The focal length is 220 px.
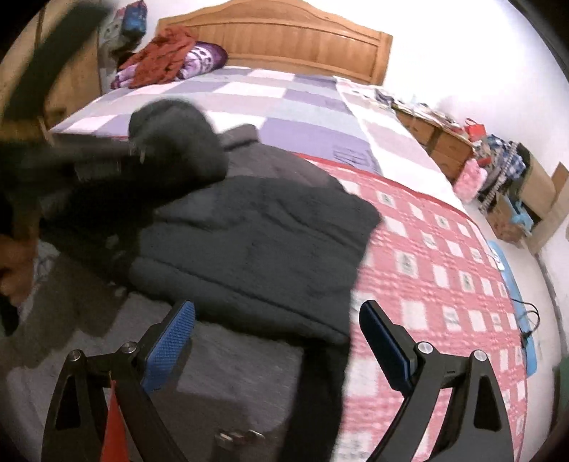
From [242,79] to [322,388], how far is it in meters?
1.446

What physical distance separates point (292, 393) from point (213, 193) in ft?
0.683

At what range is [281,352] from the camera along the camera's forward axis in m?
0.152

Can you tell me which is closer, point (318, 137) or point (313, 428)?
point (313, 428)

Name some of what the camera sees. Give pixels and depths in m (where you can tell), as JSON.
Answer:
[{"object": "wooden headboard", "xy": [304, 37]}, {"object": "orange garment", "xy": [160, 55]}, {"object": "purple pillow", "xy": [207, 59], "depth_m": 1.136}, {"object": "coat", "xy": [257, 242], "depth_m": 0.204}]

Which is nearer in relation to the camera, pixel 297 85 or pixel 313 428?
pixel 313 428

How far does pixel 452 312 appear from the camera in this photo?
9.44 inches

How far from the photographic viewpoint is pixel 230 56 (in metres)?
1.394

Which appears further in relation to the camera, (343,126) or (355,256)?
(343,126)

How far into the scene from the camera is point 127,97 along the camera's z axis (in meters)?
0.834

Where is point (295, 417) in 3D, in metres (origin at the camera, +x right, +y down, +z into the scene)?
(0.009, 0.133, 0.116)

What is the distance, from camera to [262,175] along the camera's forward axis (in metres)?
0.308

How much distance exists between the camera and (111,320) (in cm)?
14.3

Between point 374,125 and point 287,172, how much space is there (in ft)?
2.371

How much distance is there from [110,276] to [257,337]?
0.159 metres

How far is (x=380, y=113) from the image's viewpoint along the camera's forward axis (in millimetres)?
1045

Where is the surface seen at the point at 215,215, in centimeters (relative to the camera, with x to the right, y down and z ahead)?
(-6.9, -1.6, 21.5)

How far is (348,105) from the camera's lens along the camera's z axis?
38.55 inches
